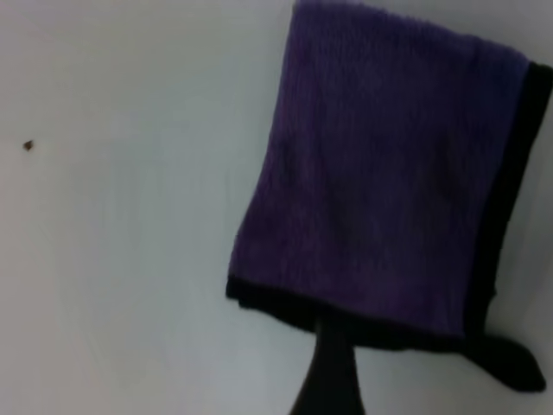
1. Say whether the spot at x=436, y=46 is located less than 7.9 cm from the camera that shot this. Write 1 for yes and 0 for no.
0
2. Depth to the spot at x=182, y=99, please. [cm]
21.4
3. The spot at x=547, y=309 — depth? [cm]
21.5
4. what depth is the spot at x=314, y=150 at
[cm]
19.9
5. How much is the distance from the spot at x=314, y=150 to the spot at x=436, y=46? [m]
0.058
